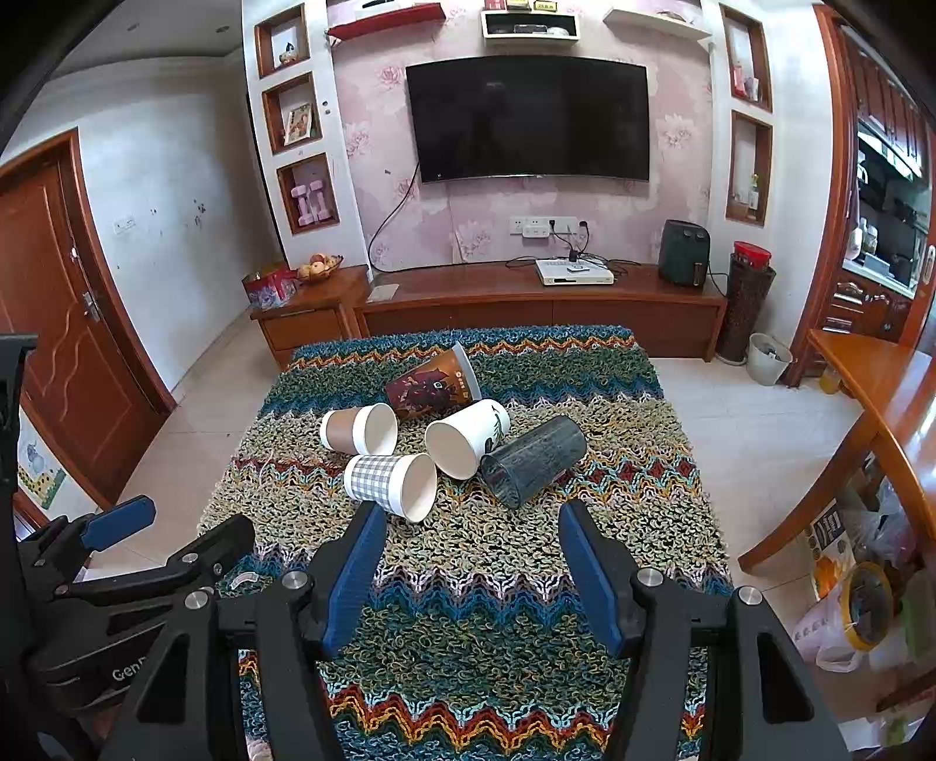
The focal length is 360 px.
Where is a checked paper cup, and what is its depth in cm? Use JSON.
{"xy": [388, 484], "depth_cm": 33.0}
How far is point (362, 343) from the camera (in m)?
0.637
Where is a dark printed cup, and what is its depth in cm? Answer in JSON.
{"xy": [433, 384], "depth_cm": 45.0}
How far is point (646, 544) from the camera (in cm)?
30.5
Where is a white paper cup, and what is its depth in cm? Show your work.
Pixel: (466, 438)
Endpoints: (438, 466), (492, 399)
Size in the image = sqrt((492 - 438)**2 + (466 - 399)**2) = 86 px
True size ~ 9.5 cm
Depth = focal length * true size / size in the image = 360 * 9.5 / 86 = 39.8 cm
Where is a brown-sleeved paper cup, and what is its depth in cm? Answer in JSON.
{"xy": [358, 428], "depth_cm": 39.5}
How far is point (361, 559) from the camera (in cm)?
9.3
